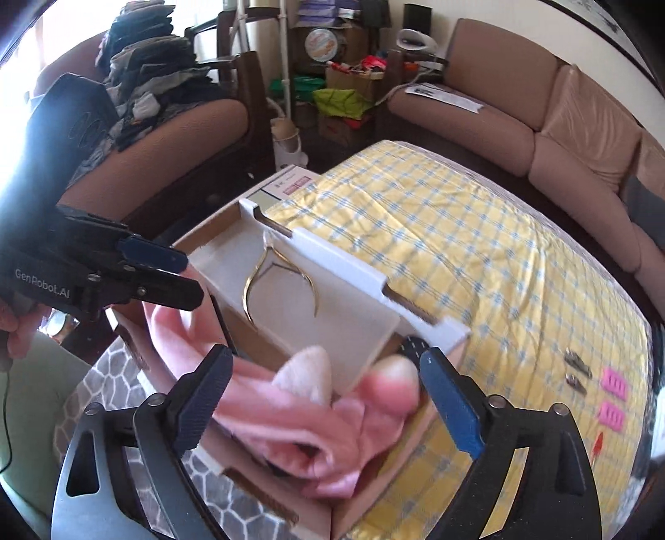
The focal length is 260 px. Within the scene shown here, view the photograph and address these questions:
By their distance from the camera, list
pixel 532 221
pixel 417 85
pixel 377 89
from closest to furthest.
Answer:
pixel 532 221 < pixel 417 85 < pixel 377 89

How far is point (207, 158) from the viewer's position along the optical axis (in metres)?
0.64

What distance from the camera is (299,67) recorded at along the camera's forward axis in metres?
1.27

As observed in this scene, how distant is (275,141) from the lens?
95.2cm

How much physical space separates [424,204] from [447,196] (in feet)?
0.18

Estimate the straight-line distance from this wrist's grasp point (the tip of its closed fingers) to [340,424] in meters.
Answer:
0.07

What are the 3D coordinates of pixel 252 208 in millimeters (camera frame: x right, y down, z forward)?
(-74, -67, 242)

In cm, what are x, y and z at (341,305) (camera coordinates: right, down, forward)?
(1.2, 2.4, 20.3)

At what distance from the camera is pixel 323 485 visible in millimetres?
134

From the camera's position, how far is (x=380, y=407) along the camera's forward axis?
0.17 m

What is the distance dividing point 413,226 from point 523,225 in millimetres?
212

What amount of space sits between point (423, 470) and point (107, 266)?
0.846ft

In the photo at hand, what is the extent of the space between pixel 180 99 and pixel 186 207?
35.6cm

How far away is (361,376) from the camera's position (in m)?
0.17

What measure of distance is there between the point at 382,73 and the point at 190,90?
2.674ft

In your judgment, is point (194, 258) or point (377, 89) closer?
point (194, 258)

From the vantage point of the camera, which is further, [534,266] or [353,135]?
[353,135]

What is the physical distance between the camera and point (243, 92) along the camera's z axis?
0.61 m

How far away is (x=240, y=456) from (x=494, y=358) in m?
0.25

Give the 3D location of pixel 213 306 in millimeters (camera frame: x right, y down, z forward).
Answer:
(-103, 29, 217)

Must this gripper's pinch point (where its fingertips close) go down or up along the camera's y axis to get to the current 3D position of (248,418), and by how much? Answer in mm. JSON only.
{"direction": "down", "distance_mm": 53}

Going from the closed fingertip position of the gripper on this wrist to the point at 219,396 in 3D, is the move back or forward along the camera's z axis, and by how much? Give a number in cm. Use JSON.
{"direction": "back", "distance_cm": 4.2}

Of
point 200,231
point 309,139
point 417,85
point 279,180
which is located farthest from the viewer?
point 309,139

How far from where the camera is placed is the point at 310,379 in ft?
0.53

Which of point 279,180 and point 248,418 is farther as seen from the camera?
point 279,180

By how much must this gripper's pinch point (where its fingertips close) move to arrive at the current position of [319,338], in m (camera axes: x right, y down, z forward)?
(-0.006, 0.011, 0.058)

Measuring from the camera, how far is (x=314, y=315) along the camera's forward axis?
19.8 centimetres
